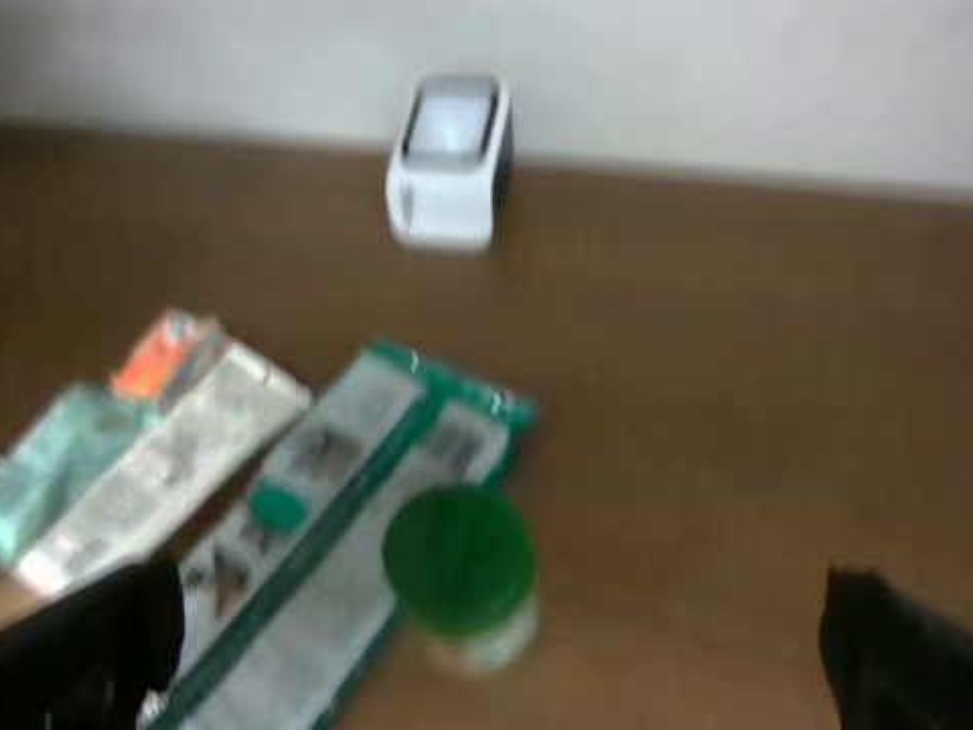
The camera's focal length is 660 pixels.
[request] To retreat from the pale green plastic packet located at (276, 670), should a gripper at the image's centre head left or right in the picture?
[reply] Right.
[request] If a zoomed-in crop is centered on the pale green plastic packet located at (276, 670) and I want it on the barcode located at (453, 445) instead, which way do I slide the crop, left or right?
[reply] Right.
